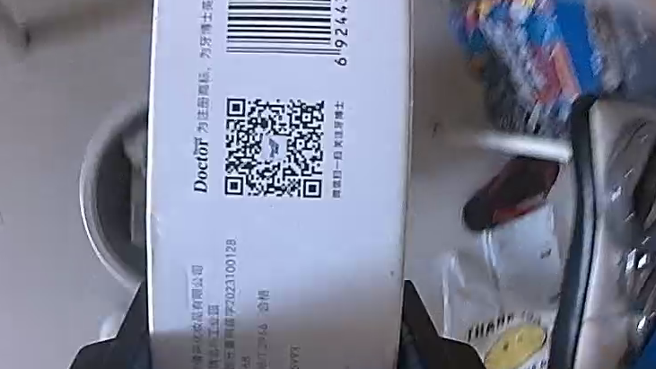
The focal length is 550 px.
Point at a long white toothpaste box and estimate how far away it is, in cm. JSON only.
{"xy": [280, 188], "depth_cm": 9.9}
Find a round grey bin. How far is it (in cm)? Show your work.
Position in the image: (114, 197)
Endpoints: (111, 274), (113, 113)
Apparent span = √((113 − 111)² + (274 − 113)²) = 161 px
Real span ≈ 17.5 cm
Depth = focal length × real span ÷ apparent span = 550 × 17.5 ÷ 161 = 59.8 cm
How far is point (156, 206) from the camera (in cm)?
10.0
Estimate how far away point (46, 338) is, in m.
0.800
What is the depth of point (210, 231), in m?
0.100
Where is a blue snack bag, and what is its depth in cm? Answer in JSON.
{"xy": [540, 53], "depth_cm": 76.3}
